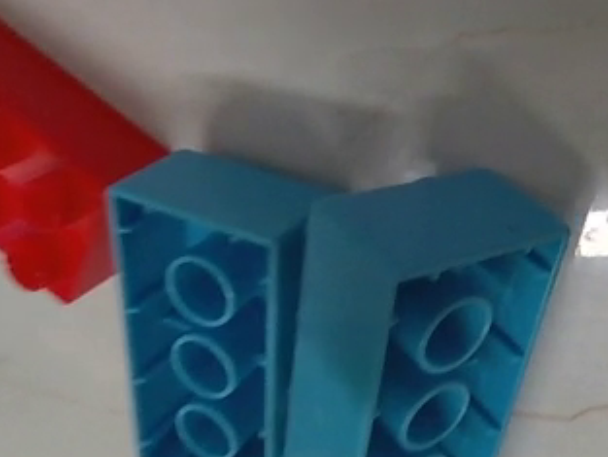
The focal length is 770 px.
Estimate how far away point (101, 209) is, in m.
0.134
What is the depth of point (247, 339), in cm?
12.9
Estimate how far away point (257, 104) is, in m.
0.130
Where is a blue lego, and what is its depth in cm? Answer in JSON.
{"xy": [428, 281], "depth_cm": 10.3}
